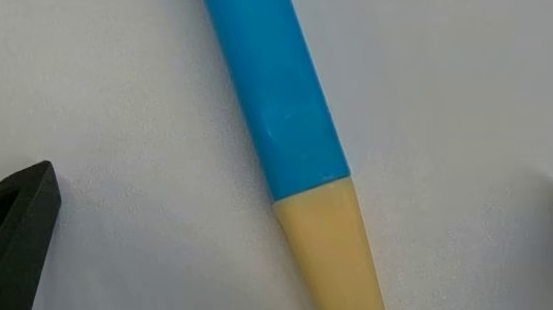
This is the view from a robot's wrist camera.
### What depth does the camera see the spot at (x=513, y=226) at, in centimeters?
13.9 cm.

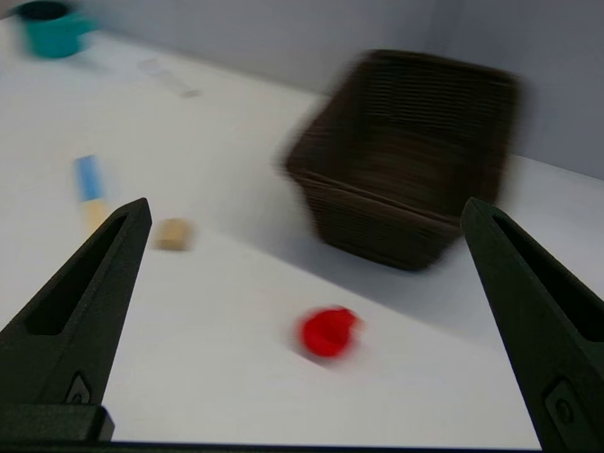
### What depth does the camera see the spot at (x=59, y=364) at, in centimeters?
6.8 cm.

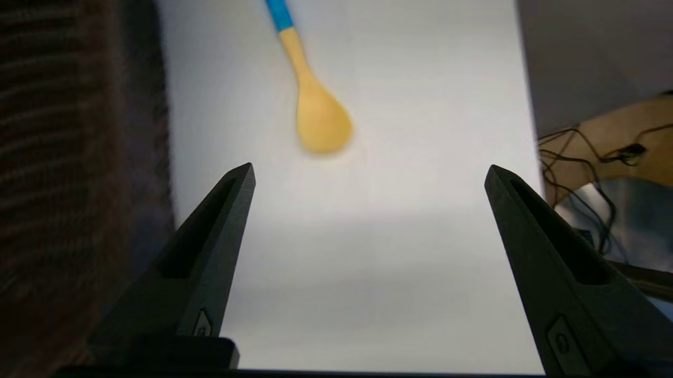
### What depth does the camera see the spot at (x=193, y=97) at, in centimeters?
28.5 cm.

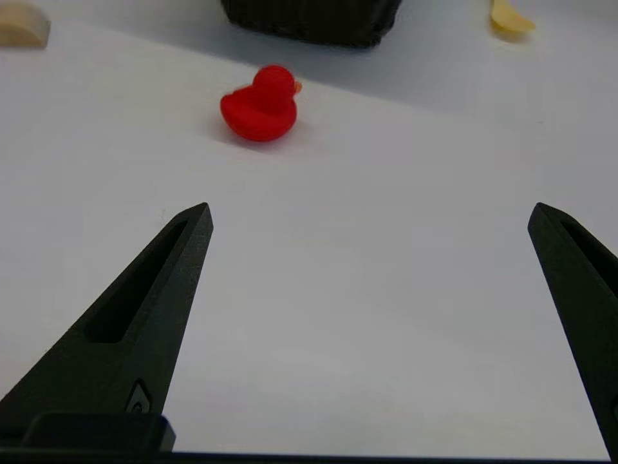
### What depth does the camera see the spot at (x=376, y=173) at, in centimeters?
27.6 cm.

